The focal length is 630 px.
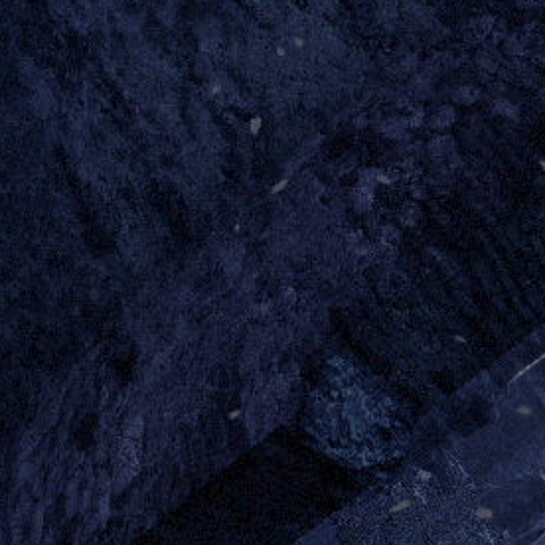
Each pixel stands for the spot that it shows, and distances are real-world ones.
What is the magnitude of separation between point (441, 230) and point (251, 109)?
170 centimetres

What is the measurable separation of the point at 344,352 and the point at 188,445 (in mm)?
806

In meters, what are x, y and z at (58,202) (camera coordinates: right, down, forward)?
(-1.27, -0.38, 4.28)

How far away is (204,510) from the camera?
2.55m

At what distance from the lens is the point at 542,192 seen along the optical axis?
228cm

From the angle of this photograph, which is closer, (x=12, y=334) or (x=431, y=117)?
(x=431, y=117)

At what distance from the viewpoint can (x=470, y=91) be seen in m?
2.91

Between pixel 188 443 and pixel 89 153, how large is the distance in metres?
2.19

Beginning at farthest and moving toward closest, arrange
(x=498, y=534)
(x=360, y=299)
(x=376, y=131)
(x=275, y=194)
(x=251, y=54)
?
(x=498, y=534)
(x=251, y=54)
(x=275, y=194)
(x=376, y=131)
(x=360, y=299)

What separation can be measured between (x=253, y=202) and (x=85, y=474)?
65.2 inches

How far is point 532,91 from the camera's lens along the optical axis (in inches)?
102

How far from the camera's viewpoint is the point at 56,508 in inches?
123

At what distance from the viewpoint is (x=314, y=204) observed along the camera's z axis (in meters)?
3.20

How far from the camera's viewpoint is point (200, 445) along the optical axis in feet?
8.69

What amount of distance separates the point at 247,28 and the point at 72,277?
1.79 m

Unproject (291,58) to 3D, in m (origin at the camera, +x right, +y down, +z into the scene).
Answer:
(0.14, -1.13, 3.75)

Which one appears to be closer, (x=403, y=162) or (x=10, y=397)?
(x=403, y=162)

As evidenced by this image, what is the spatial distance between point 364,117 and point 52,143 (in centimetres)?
204

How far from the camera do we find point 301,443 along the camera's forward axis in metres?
2.46

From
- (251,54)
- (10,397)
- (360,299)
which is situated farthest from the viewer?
(10,397)

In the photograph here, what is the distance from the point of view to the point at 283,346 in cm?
267

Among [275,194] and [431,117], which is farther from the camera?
[275,194]

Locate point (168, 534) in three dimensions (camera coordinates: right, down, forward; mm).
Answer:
(-427, 1102, 2582)
